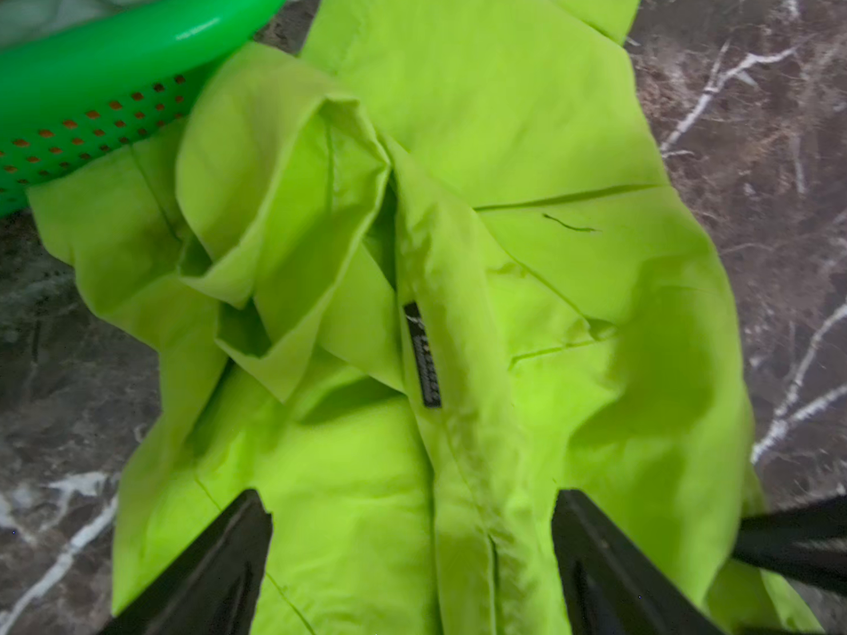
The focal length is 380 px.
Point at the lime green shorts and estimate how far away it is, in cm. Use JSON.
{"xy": [528, 127], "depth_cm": 17.5}
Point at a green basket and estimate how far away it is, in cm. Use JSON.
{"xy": [24, 104], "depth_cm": 9.0}
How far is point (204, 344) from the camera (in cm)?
15.0
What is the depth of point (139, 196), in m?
0.156
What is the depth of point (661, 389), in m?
0.177
